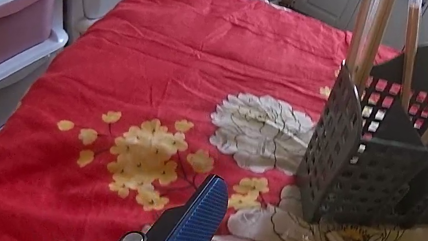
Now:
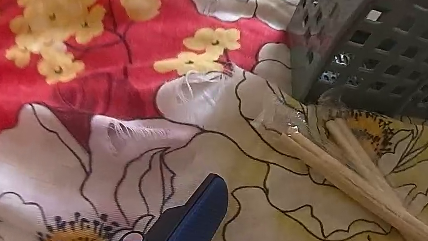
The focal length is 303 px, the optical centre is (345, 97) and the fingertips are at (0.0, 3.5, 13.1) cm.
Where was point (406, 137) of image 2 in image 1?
[378, 238]
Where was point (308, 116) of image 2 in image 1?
[314, 231]
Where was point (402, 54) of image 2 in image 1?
[366, 190]
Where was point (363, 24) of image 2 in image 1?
[339, 180]
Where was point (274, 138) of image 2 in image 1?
out of view
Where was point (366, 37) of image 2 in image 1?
[342, 186]
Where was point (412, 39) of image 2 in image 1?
[370, 183]
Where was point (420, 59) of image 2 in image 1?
[378, 191]
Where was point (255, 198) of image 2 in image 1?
out of view
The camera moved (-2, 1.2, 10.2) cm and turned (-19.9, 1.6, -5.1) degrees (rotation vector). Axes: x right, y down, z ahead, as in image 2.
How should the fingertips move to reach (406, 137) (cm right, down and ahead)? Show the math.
In image 1: (378, 238)
Lens distortion: significant, but it mostly cancels in the depth
Without the rotation = (378, 238) rotated by (19.9, -1.6, 5.1) degrees = (360, 125)
Shift in x = 360 - 406 = -46 px
Pixels from centre = 360 - 345 = 15 px
Depth = (focal length * move right - pixels from centre * move ahead) / shift = (303 * (-2) - 15 * 10.2) / (-46) = (-606 - 153) / (-46) = -759 / (-46) = 16.5 cm
Right of the camera = (x - centre x) * depth / focal length = (406 - 345) * 16.5 / 303 = 3.3 cm
Down from the camera = (y - centre y) * depth / focal length = (137 - 97) * 16.5 / 303 = 2.2 cm
From the fingertips = (right, down, depth) - fingertips = (3.3, 2.2, 16.5) - (0.0, 3.5, 13.1) = (3.3, -1.3, 3.4) cm
Would closing now pinch that exact spot? no
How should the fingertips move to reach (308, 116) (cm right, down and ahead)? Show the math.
In image 1: (314, 231)
Lens distortion: too large to triangulate
Depth by eye: about 14.6 cm
Right of the camera = (x - centre x) * depth / focal length = (308 - 345) * 14.6 / 303 = -1.8 cm
Down from the camera = (y - centre y) * depth / focal length = (116 - 97) * 14.6 / 303 = 0.9 cm
From the fingertips = (right, down, depth) - fingertips = (-1.8, 0.9, 14.6) - (0.0, 3.5, 13.1) = (-1.8, -2.6, 1.5) cm
Would closing now pinch that exact spot? no
